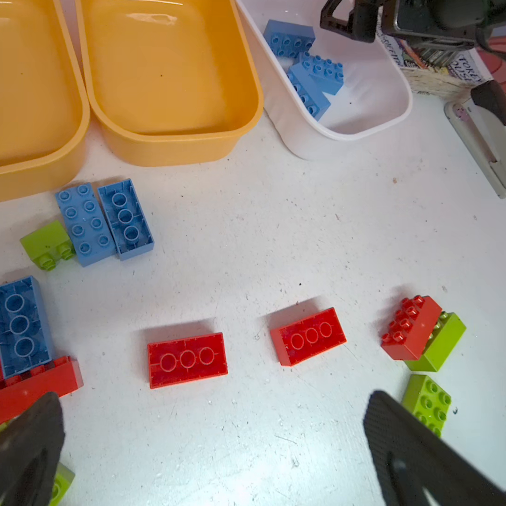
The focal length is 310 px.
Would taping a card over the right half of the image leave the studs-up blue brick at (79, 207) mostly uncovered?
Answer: Yes
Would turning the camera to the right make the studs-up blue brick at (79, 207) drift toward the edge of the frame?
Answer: Yes
